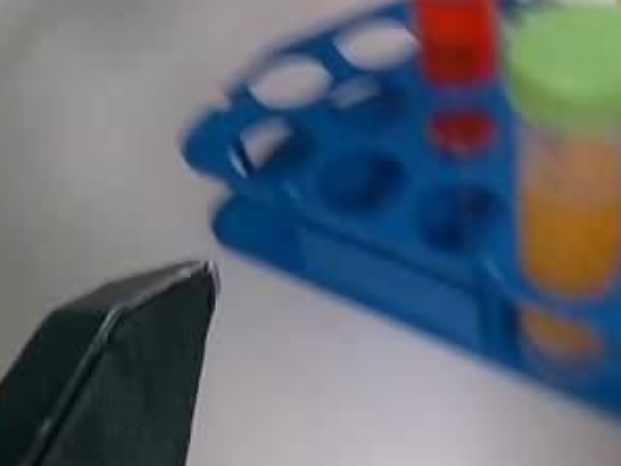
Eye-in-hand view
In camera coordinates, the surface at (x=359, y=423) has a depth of 25 centimeters.
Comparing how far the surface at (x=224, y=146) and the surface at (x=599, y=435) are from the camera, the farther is the surface at (x=224, y=146).
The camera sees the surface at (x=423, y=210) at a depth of 24 centimeters.
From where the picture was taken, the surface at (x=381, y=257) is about 24 centimeters away.
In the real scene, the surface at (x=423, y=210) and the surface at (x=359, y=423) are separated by 7 centimeters, point to point.
